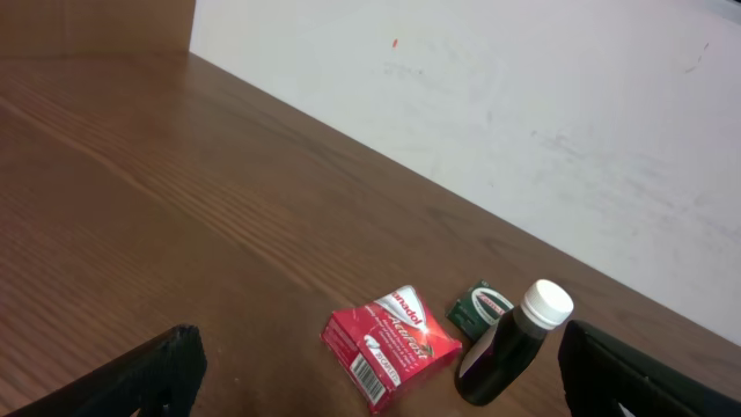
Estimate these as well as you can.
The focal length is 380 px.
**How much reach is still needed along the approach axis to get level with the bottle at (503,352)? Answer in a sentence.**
Projected onto the approach axis, the distance from the fingertips to the bottle at (503,352) comes to 5.1 in.

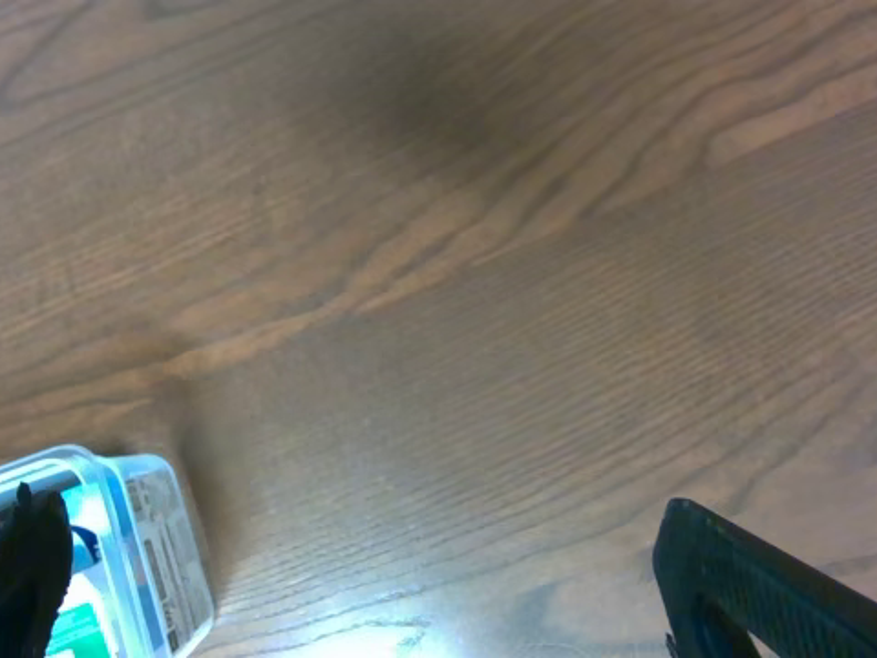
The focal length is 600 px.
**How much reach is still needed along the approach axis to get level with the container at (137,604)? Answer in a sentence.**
Projected onto the approach axis, the distance from the fingertips to the container at (137,604) comes to 5.1 in.

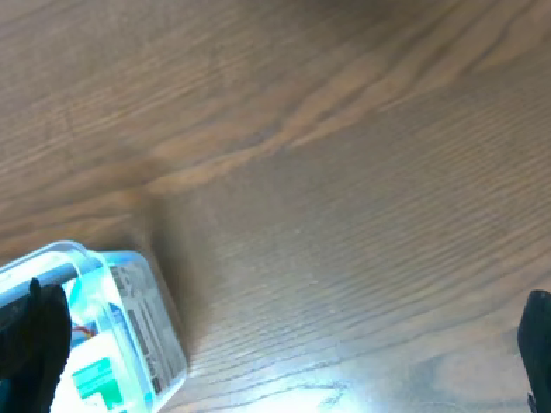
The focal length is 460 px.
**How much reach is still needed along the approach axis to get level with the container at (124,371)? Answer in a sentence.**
Projected onto the approach axis, the distance from the fingertips to the container at (124,371) comes to 5.4 in.

